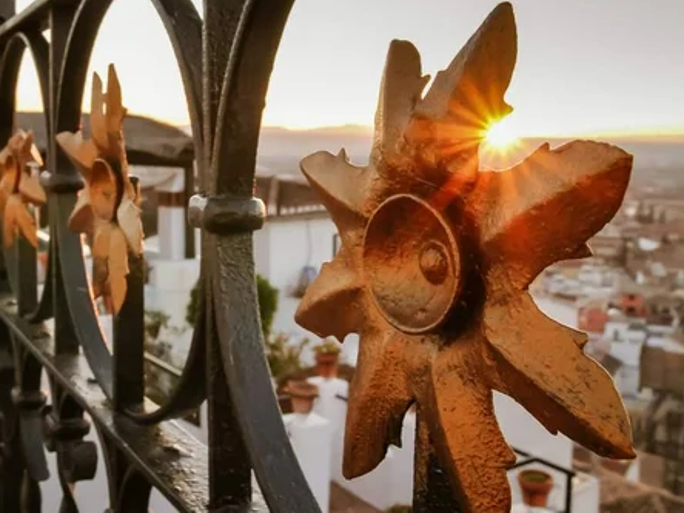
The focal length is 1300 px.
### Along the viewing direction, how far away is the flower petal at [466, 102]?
38.5cm

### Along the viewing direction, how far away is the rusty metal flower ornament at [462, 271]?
38.6cm

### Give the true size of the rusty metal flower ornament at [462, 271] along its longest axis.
14.3cm

